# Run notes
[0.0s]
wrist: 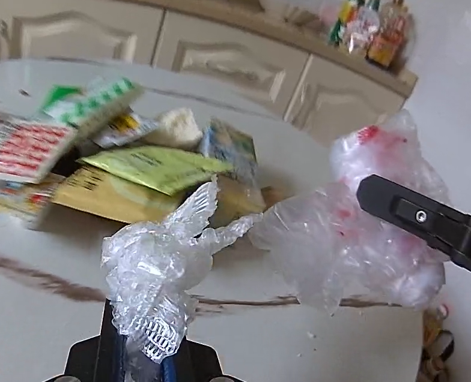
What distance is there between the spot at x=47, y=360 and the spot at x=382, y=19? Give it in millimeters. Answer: 1173 millimetres.
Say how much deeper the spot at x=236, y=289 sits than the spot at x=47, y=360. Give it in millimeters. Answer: 103 millimetres.
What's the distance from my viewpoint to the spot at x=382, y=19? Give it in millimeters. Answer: 1006 millimetres.
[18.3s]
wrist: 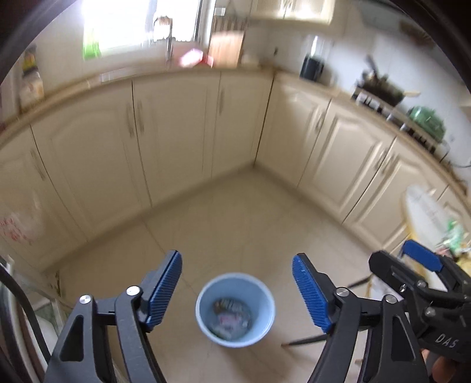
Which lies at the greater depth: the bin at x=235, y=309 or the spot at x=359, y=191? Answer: The spot at x=359, y=191.
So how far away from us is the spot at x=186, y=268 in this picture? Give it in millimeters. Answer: 825 millimetres.
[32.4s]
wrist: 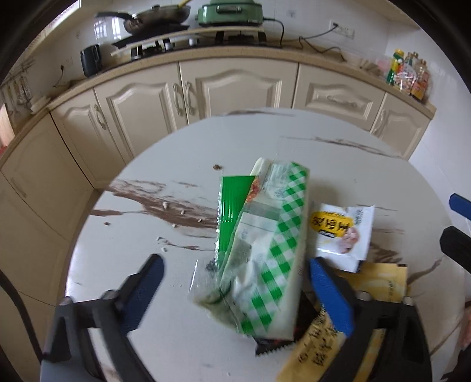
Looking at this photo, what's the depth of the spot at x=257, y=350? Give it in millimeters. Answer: 85 millimetres.
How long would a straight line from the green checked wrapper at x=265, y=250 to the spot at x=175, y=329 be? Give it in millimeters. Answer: 75 millimetres.
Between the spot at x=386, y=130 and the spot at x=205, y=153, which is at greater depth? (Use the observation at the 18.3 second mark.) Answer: The spot at x=205, y=153.
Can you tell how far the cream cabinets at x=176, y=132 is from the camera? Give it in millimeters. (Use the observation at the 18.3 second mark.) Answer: 749 millimetres.
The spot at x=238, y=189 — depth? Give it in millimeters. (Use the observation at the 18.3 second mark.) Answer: 1238 millimetres.
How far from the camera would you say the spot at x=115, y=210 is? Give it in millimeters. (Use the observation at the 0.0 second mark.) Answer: 235 millimetres.
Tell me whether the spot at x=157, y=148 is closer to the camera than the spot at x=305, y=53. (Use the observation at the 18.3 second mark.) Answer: Yep.
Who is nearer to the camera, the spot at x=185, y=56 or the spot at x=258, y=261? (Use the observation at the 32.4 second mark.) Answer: The spot at x=258, y=261.
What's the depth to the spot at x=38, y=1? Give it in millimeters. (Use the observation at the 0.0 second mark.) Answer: 635 millimetres.
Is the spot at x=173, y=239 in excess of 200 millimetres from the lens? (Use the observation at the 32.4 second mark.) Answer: Nope.
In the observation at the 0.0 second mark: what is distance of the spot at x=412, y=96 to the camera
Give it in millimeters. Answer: 1071 millimetres.
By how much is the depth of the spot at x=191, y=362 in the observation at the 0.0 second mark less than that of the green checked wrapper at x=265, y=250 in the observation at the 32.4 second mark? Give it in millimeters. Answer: 22 millimetres.
